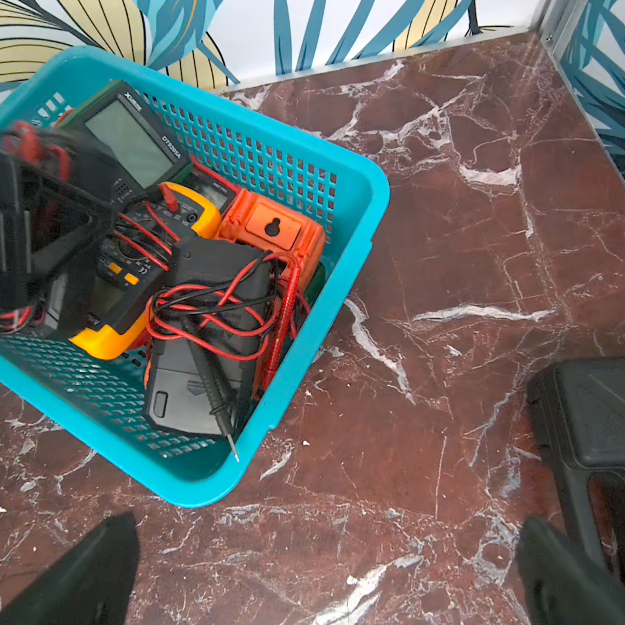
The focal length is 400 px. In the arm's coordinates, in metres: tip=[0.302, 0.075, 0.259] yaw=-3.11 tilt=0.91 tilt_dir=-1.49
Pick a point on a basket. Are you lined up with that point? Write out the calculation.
Basket: pixel (269, 158)
Spot straight below the gripper: (340, 519)
Error right in the picture ≈ -0.058 m
Error up in the picture ≈ 0.270 m
Picture right, in the arm's axes = (cos(yaw), sin(yaw)) = (cos(-3.11), sin(-3.11)) = (-1.000, -0.032)
Picture up, in the arm's axes = (-sin(yaw), cos(yaw)) = (0.032, -1.000)
Move = error right × picture right + error up × picture up = -0.058 × (-1.000, -0.032) + 0.270 × (0.032, -1.000) = (0.067, -0.268) m
Goal = tip + move = (0.302, 0.075) + (0.067, -0.268) = (0.369, -0.193) m
Length of the move = √(0.067² + (-0.268)²) = 0.276 m
Lined up (within 0.02 m)? 0.276 ≥ 0.02, so no
